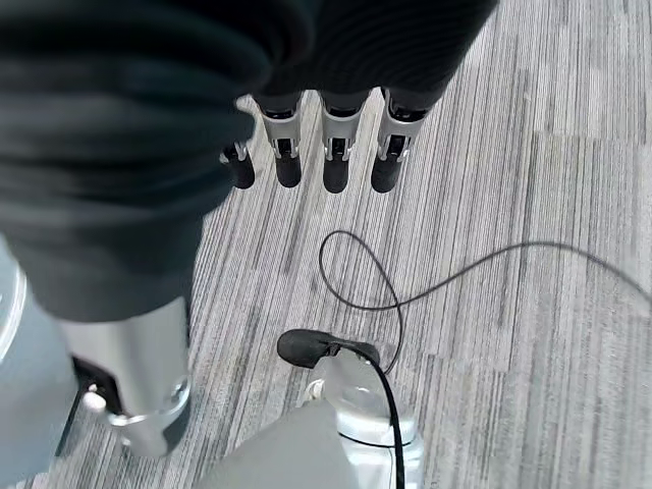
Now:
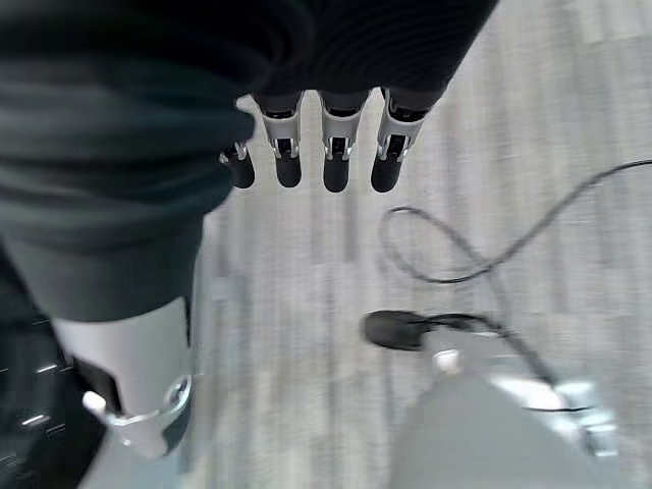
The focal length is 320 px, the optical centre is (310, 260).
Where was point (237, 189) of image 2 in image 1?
hidden
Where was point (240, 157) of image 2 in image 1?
on the gripper
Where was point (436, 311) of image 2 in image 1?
[348, 335]
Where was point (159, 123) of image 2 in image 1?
on the gripper
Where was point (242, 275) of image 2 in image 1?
hidden
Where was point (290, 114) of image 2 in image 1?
on the gripper
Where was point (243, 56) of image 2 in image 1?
on the gripper
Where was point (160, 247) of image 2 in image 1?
on the gripper
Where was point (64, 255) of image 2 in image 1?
on the gripper
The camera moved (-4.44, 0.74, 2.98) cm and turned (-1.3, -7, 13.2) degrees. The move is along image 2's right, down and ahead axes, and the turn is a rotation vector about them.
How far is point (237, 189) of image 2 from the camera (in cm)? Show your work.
Same point in image 1: hidden, so can't triangulate
Depth ≈ 67.8 cm
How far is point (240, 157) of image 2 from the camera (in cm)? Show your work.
Same point in image 1: it moves with the camera, so can't triangulate
Depth ≈ 15.0 cm
